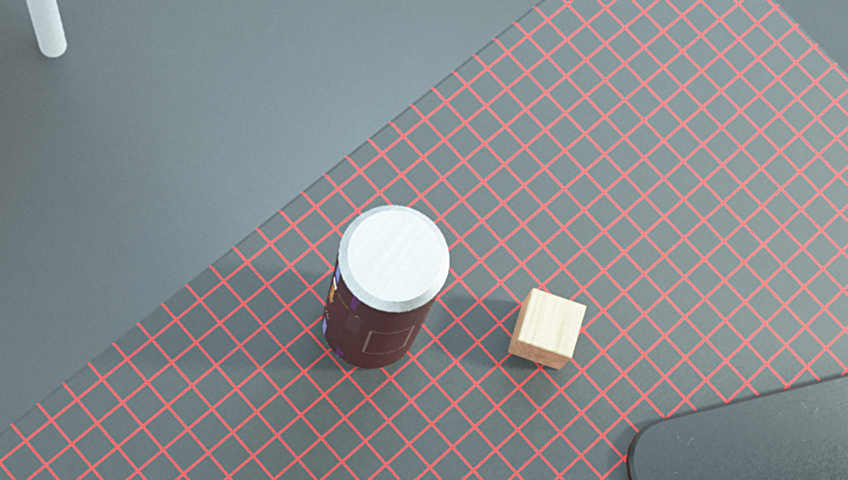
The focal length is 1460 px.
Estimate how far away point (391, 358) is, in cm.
79.3
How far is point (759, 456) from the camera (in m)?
0.817
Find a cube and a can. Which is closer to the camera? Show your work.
Cube: pixel (546, 329), depth ≈ 80.1 cm
Can: pixel (383, 285), depth ≈ 68.9 cm
Comparison: 68.9 < 80.1
Closer to the camera: can
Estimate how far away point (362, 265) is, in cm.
69.1
